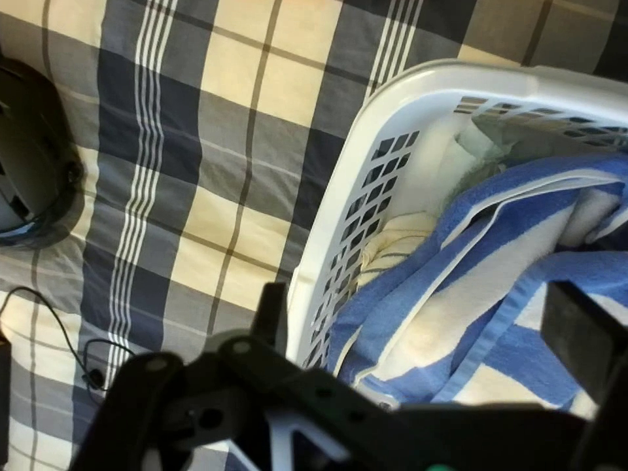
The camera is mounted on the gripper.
[request] Please report the distance between the lens and the spot at x=263, y=23. [mm] Answer in a sentence.
[reply] It's 616 millimeters away.
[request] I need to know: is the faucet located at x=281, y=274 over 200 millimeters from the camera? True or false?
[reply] There isn't a faucet in this view.
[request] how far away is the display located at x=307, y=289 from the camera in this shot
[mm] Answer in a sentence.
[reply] I can't answer that: there isn't a display in the photo.
[request] Report the depth value at the spot at x=58, y=176. [mm] Answer in a sentence.
[reply] The spot at x=58, y=176 sits about 703 millimeters away.
